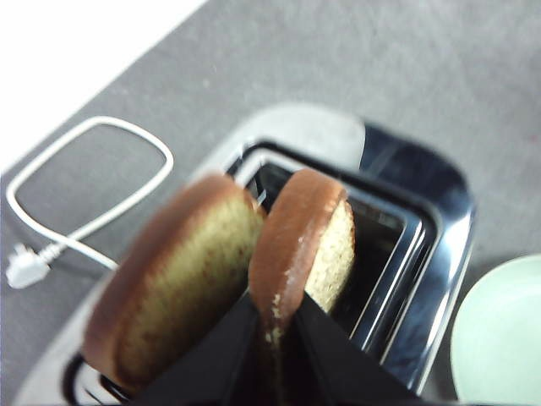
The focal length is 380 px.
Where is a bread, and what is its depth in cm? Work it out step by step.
Pixel: (179, 278)
Edge pixels: (99, 370), (249, 195)
Span in the image = sqrt((249 - 99)^2 + (370 - 195)^2) = 230 px
Real span ≈ 9.9 cm
Distance = focal length * real span / span in the image = 380 * 9.9 / 230 = 16.4 cm
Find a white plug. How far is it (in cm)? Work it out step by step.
Pixel: (29, 268)
Edge pixels: (16, 287), (34, 252)
Span in the image = sqrt((34 - 16)^2 + (287 - 252)^2) = 39 px
Real span ≈ 4.2 cm
Distance = focal length * real span / span in the image = 380 * 4.2 / 39 = 40.9 cm
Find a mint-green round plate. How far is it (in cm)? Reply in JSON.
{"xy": [496, 329], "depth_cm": 33.8}
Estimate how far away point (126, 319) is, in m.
0.150
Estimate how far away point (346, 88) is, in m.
0.518
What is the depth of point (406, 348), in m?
0.167
